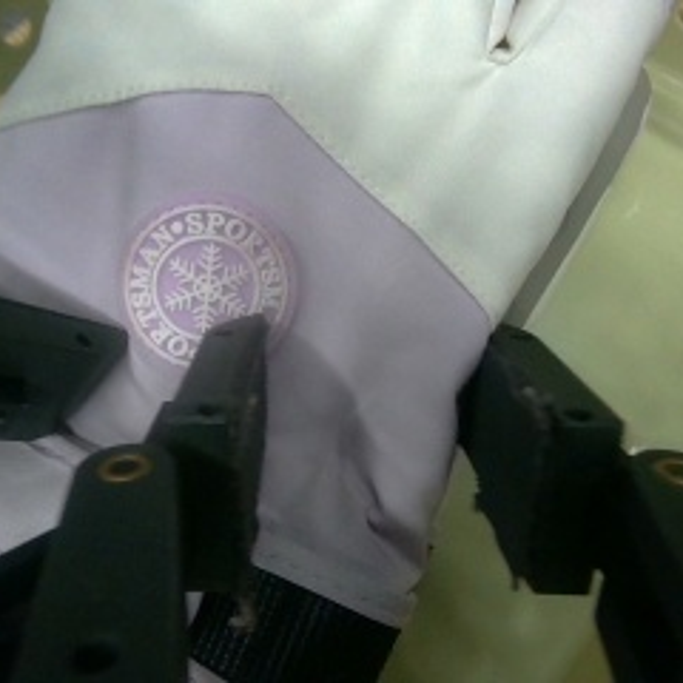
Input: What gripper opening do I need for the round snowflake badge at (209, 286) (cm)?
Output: 2.4
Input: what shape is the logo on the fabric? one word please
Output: round
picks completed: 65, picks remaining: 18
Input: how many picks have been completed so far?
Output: 65 picks
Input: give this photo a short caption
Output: gripper reaching for a lilac sportsman item
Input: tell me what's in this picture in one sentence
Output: black gripper fingers are around a pale lilac and whitish fabric item with a sportsman logo on it, over a yellow-green surface.
